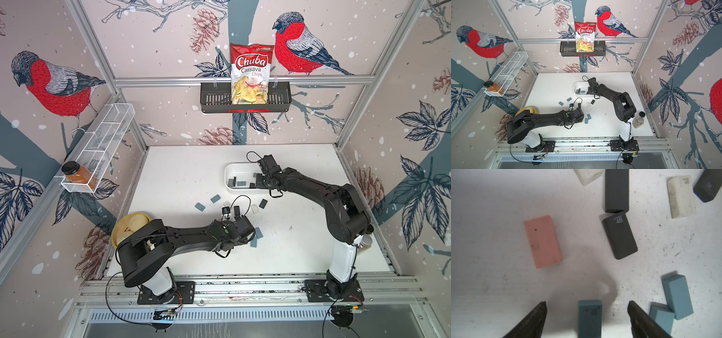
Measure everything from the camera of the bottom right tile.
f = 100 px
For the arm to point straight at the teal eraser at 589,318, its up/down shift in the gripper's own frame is 0.012 metres down.
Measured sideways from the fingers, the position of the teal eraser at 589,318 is 0.004 metres to the right.
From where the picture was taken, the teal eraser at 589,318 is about 0.096 metres away.
